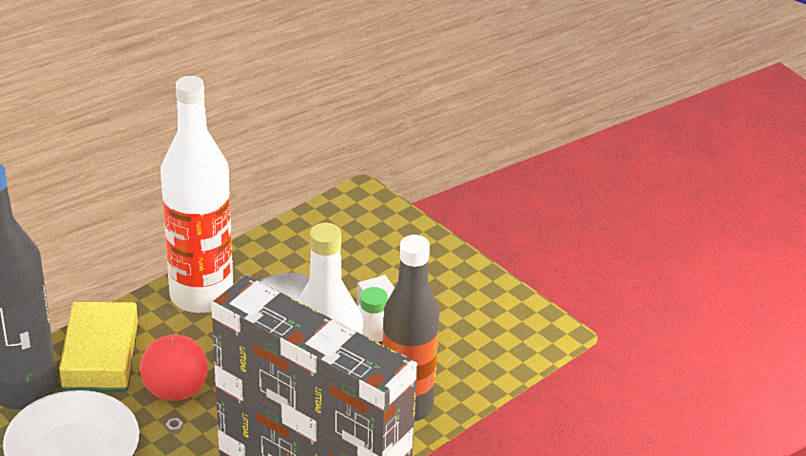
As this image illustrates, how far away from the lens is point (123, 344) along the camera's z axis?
6.056 ft

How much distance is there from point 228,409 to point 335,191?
0.584 metres

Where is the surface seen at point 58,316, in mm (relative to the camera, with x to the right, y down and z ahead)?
(-637, 164, 3040)

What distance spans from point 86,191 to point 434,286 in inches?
59.37

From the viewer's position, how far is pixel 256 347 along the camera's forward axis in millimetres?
1519

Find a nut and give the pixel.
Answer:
[176,428]

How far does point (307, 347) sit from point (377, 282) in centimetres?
45.5

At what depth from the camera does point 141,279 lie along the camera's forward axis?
312.8cm

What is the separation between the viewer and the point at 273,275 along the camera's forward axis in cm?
194.7

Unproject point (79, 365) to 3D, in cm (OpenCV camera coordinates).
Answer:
(-35.8, 15.2, 181.8)

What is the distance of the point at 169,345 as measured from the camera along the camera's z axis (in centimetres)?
180.0

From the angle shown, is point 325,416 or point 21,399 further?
point 21,399

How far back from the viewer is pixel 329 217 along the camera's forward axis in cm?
209.3

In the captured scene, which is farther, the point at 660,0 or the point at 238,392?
the point at 660,0

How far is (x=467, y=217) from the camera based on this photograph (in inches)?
82.85

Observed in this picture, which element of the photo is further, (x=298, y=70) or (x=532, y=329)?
(x=298, y=70)

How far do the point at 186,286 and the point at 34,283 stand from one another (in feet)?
0.785

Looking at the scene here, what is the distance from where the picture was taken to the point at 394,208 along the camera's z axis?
2.111 meters
